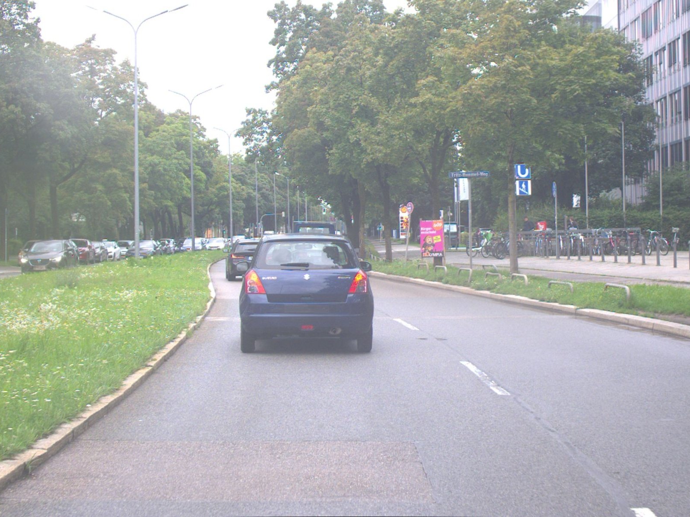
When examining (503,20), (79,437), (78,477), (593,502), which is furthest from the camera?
(503,20)

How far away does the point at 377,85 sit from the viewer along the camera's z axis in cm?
6035

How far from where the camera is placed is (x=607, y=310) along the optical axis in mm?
26689

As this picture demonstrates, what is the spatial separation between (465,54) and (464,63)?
0.29 meters

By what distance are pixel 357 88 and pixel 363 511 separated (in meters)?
52.9

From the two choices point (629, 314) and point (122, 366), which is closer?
point (122, 366)

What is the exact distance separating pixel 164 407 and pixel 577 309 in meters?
16.2

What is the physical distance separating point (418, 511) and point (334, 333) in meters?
9.27

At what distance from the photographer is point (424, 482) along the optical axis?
363 inches

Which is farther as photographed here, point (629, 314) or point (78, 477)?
point (629, 314)

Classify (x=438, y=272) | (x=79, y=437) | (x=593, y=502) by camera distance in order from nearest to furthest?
1. (x=593, y=502)
2. (x=79, y=437)
3. (x=438, y=272)

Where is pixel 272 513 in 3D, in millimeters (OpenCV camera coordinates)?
(-392, 1370, 7992)

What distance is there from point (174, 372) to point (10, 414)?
6163 mm

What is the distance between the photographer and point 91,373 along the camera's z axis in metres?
13.6

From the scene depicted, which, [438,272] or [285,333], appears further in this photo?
[438,272]

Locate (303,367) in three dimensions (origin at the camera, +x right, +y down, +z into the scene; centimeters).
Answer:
(-47, 124, 1690)

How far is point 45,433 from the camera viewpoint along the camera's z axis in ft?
33.6

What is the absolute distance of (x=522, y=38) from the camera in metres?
37.1

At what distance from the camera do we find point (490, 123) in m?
36.9

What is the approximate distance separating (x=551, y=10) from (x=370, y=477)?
30510 mm

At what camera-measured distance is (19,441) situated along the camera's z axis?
9563 mm

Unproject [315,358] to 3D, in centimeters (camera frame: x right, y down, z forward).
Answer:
(-36, 119, 1766)

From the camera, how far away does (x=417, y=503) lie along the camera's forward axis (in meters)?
8.52
